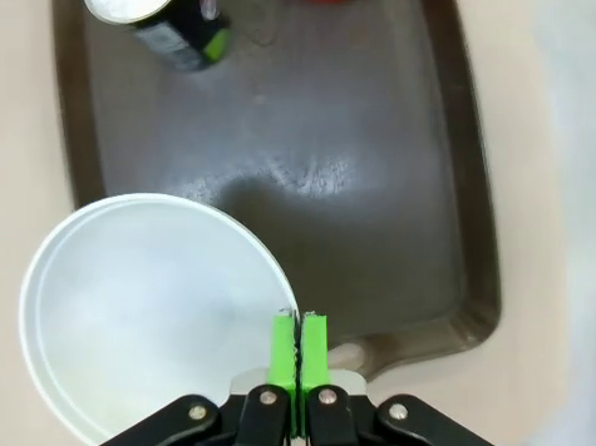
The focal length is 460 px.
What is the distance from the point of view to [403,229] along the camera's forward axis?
317mm

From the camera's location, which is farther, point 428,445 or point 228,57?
point 228,57

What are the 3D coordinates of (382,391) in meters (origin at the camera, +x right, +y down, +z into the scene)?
(0.066, 0.132, 0.335)

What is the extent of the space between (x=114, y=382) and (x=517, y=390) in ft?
1.02

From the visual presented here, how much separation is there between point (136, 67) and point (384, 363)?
0.28 m

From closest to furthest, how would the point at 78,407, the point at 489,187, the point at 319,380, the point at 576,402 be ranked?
the point at 319,380
the point at 78,407
the point at 489,187
the point at 576,402

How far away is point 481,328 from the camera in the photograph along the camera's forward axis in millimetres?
305

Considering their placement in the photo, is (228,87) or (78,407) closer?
(78,407)

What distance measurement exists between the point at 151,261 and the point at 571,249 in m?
1.34

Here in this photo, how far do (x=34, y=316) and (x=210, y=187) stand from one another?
0.548 ft

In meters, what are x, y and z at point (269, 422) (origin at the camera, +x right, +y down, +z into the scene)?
(-0.006, 0.045, 0.096)

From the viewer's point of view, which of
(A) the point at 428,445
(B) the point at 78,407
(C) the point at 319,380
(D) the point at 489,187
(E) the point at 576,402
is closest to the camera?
(A) the point at 428,445

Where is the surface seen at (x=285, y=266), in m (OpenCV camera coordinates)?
(-0.009, 0.031, 0.322)

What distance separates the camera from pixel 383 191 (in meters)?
0.31

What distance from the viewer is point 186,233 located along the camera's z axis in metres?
0.18

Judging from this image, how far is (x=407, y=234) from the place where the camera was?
317 millimetres

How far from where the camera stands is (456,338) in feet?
1.02

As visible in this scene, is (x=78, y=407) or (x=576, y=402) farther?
(x=576, y=402)

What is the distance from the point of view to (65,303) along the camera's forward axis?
6.95 inches

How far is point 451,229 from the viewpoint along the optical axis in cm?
31.7

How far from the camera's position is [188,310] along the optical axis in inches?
7.56

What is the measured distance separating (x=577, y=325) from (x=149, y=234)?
4.729 feet

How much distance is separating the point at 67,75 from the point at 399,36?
242 mm
